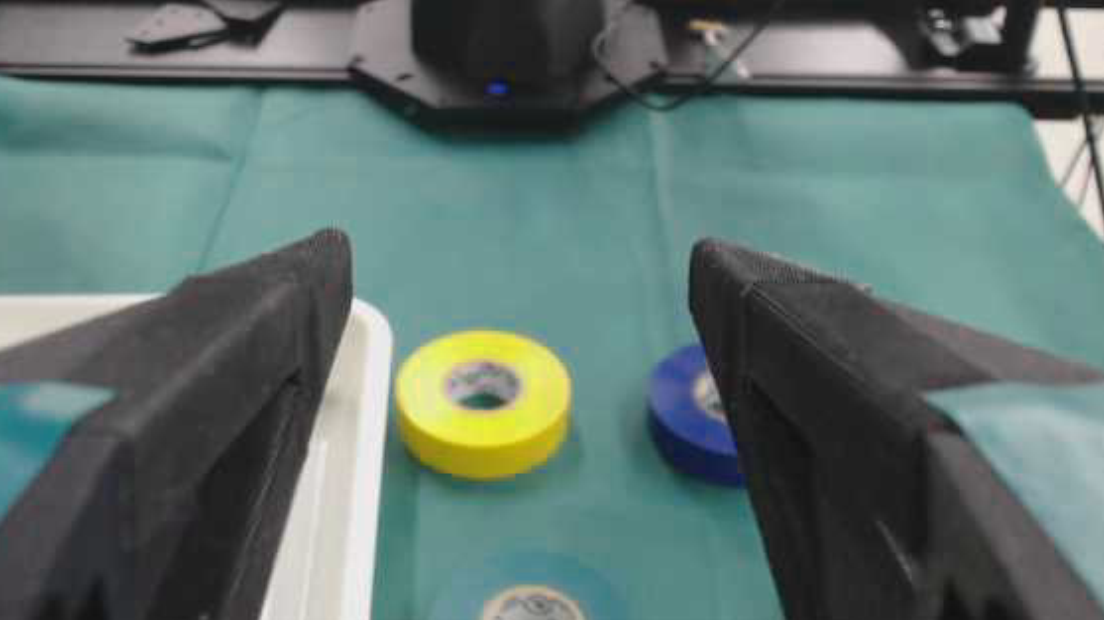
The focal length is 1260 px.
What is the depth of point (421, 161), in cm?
74.6
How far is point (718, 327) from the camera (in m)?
0.151
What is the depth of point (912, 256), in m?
0.669
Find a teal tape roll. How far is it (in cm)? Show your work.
Pixel: (530, 591)
Opposite edges: (441, 594), (617, 594)
Apparent span = 617 - 441 = 176 px
Physical span: about 6.4 cm
Distance = focal length * physical span / apparent span = 1260 * 6.4 / 176 = 45.8 cm
